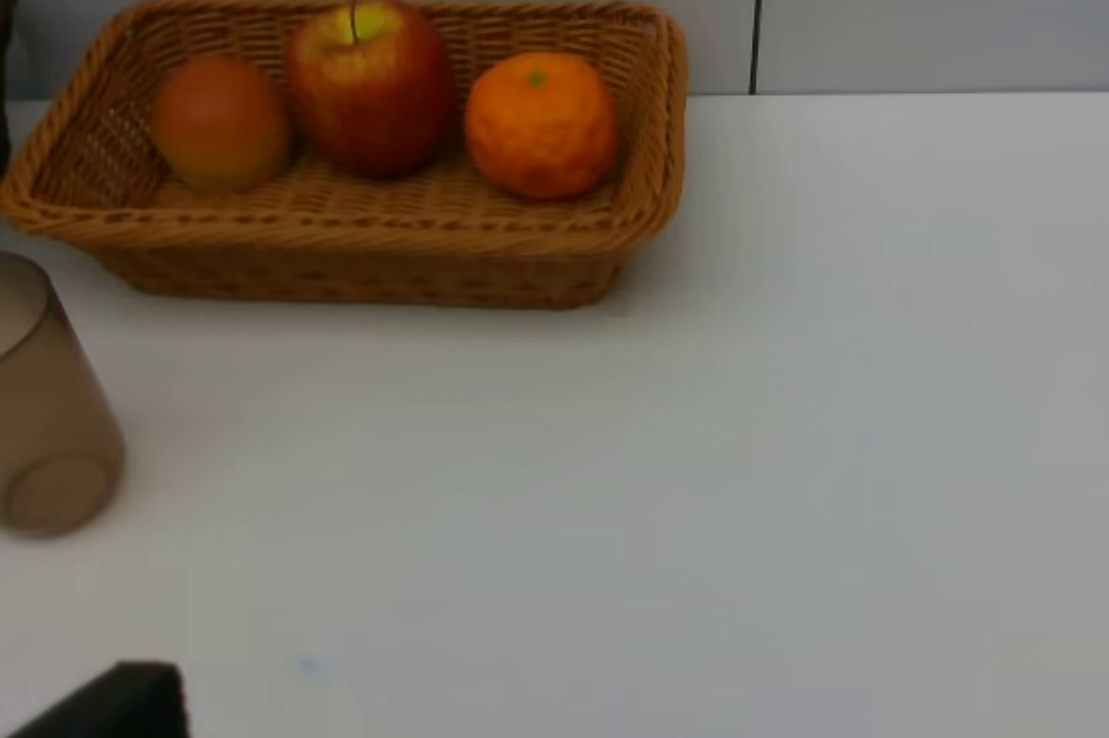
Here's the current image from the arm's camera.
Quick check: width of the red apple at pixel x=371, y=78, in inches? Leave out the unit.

3.1

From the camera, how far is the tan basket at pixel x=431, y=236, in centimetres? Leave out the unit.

50.1

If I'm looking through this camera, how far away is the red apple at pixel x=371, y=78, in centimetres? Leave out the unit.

56.8

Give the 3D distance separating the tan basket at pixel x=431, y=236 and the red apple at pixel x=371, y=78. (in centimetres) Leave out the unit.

11.5

